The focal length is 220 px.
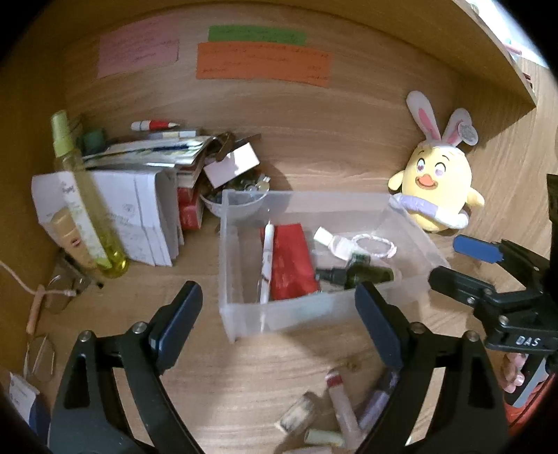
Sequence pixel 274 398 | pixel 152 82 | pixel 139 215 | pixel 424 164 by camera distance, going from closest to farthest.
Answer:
pixel 274 398 → pixel 139 215 → pixel 152 82 → pixel 424 164

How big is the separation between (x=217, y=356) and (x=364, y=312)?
6.24 inches

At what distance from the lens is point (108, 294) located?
0.20m

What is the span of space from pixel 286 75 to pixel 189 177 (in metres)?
0.21

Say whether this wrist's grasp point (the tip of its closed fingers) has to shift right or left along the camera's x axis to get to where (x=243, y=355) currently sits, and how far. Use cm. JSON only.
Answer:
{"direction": "left", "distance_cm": 3.4}

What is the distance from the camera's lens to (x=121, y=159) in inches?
7.57

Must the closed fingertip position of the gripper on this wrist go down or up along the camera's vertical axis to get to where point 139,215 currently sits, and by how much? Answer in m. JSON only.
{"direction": "up", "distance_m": 0.045}

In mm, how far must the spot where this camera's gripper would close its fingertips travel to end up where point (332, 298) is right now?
59

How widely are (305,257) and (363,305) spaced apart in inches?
6.59

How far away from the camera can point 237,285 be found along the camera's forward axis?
24.7 cm

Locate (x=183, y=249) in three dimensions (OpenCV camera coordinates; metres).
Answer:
(-0.135, 0.033, 0.282)

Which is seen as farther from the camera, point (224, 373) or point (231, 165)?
point (231, 165)

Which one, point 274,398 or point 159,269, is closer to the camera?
point 274,398

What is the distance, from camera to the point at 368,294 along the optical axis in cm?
9.3

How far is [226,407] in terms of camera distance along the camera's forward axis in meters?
0.14

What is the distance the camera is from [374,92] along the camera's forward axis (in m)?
0.30

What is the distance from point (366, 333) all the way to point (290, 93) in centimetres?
35.1

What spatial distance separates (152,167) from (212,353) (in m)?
0.20

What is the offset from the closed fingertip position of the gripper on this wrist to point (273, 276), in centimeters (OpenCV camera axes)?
(-0.6, 2.4, 11.2)

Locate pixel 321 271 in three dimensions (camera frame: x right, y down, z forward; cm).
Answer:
(5.1, 5.6, 25.1)

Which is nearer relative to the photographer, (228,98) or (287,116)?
(228,98)

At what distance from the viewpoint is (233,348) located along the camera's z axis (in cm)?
18.8

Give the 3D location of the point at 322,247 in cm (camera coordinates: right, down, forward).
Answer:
(6.4, 3.2, 31.1)

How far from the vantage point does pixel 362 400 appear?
0.481 feet

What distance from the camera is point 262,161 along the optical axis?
360mm

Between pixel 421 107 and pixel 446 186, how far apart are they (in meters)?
0.16

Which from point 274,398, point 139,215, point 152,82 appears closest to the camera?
point 274,398
